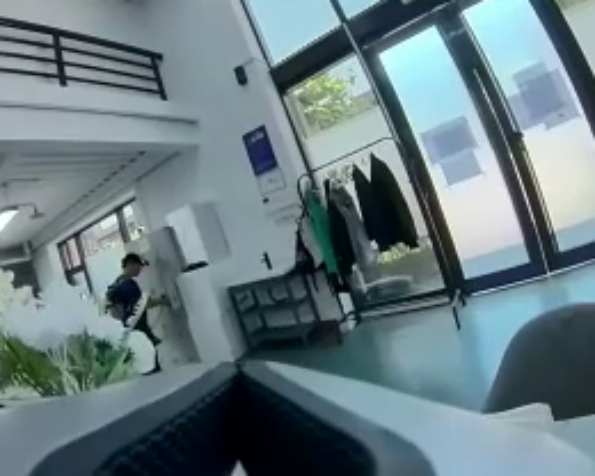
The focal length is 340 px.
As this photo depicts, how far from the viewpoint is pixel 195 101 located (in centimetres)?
370.8

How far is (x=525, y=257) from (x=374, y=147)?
1660 mm

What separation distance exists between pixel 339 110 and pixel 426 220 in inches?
53.33

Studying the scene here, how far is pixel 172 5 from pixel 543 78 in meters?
4.169

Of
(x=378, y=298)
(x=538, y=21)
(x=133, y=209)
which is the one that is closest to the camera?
(x=538, y=21)

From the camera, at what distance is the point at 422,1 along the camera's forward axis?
2.706 metres

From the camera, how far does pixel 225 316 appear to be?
11.488 feet

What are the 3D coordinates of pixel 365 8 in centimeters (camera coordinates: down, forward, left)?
(-223.2, 297.5, -73.4)

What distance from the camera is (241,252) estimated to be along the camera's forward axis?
3.796 meters

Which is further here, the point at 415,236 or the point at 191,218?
the point at 191,218

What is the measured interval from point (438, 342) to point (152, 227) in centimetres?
373.4

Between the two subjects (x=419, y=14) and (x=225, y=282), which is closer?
(x=419, y=14)

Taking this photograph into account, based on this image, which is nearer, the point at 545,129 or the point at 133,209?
the point at 545,129

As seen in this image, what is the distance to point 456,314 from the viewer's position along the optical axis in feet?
8.399

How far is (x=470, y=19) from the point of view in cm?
262.8

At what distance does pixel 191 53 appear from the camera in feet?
11.842

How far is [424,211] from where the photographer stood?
3.102m

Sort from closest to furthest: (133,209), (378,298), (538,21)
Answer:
(538,21) < (378,298) < (133,209)

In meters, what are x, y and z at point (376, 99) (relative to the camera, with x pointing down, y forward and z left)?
(-1.298, 3.131, -0.779)

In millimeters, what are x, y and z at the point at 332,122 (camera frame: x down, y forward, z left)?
(-1160, 3384, -378)

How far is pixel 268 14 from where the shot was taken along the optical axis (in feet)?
11.227

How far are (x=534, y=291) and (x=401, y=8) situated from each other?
272.1cm

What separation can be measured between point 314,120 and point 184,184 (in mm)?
1775
